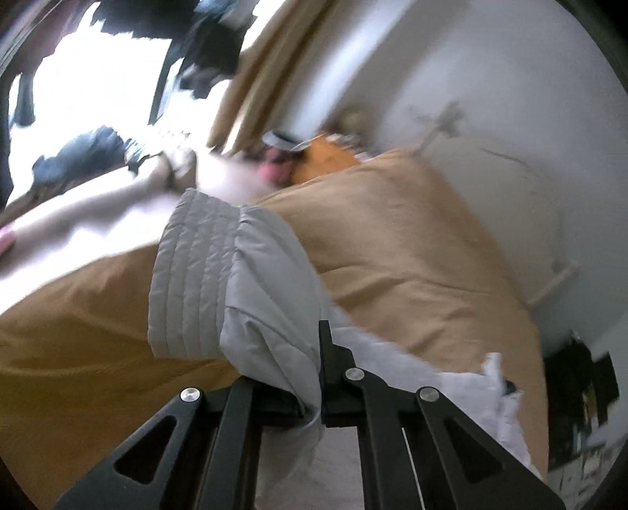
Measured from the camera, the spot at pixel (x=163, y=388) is 18cm away.
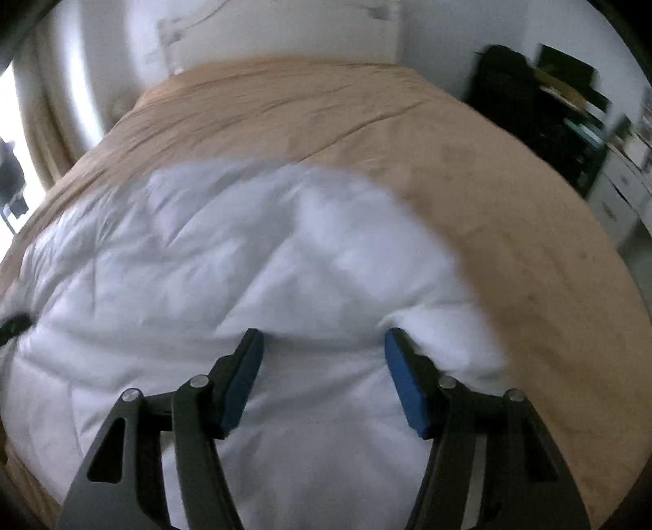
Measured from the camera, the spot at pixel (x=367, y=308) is 13cm away.
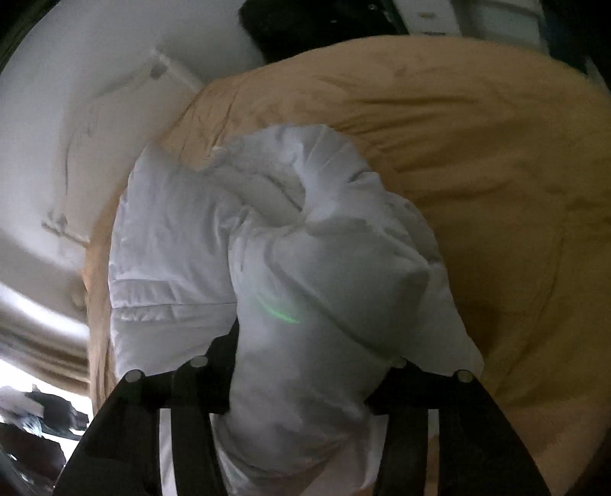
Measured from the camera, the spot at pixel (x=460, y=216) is 18cm away.
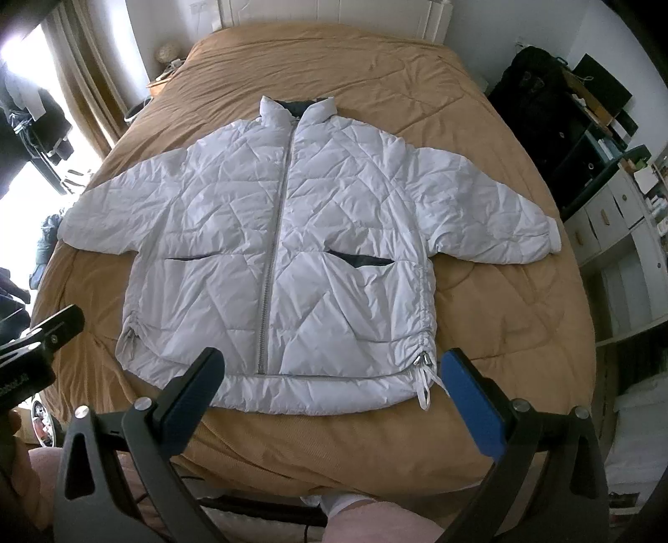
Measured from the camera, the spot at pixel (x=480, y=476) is 29cm away.
